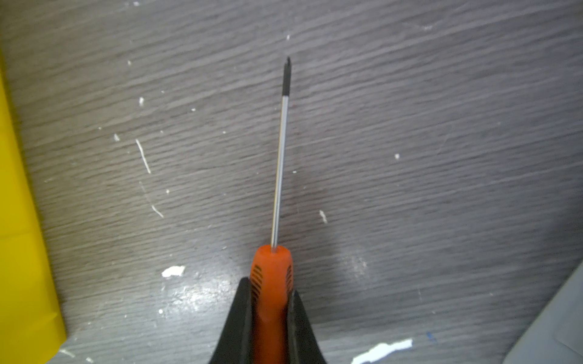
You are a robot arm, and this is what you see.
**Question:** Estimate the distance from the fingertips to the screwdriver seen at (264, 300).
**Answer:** Approximately 2 cm.

